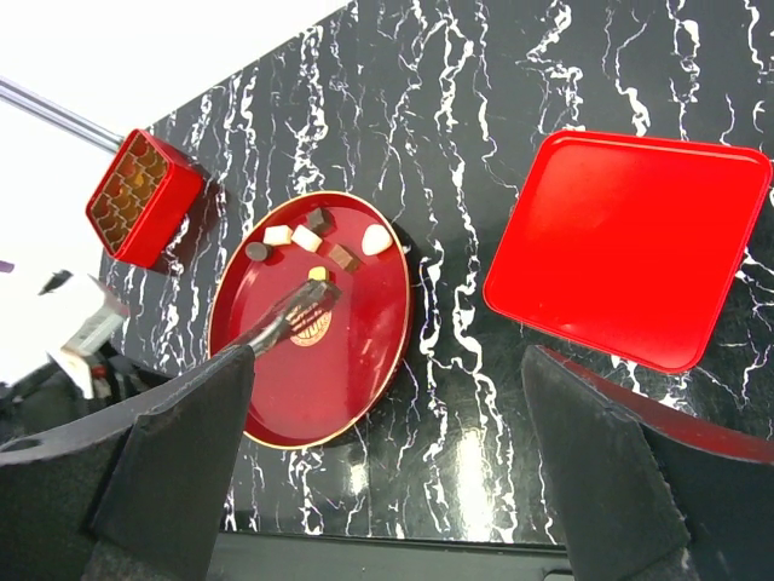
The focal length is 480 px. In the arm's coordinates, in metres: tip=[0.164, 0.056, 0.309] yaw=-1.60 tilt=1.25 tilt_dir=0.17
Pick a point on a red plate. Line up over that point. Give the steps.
Red plate: at (622, 247)
Where the gripper would land: (580, 415)
Error right in the image ≈ 0.054 m
Error up in the image ≈ 0.137 m
Image right, in the arm's axes = (cos(yaw), sin(yaw)) = (cos(-1.60), sin(-1.60)) = (-0.029, -1.000)
Image up, in the arm's axes = (-sin(yaw), cos(yaw)) = (1.000, -0.029)
Move = error right × image right + error up × image up = 0.054 × (-0.029, -1.000) + 0.137 × (1.000, -0.029) = (0.135, -0.058) m
New position = tip + move = (0.164, 0.056) + (0.135, -0.058) = (0.299, -0.002) m
Distance to move = √(0.135² + (-0.058)²) = 0.147 m
Lined up before moving (within 0.02 m)? 0.147 ≥ 0.02, so no
